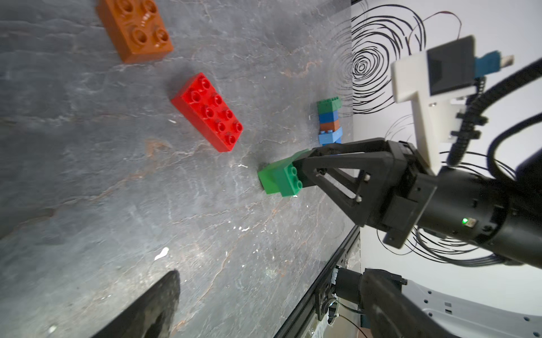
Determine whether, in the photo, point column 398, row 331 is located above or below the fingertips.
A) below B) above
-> A) below
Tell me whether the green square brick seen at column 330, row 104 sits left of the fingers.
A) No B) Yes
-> A) No
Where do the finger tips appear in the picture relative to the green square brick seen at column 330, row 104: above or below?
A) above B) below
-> B) below
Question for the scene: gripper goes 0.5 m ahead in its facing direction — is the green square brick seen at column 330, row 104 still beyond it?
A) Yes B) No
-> B) No
